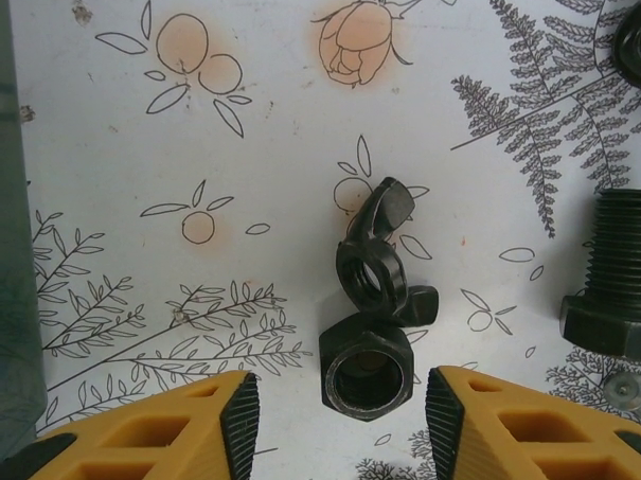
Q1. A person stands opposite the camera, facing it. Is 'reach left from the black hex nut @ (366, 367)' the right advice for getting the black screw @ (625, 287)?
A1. Yes

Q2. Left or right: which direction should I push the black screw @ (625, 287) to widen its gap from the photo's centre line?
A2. Right

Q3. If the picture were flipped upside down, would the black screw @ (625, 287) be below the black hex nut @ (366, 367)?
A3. Yes

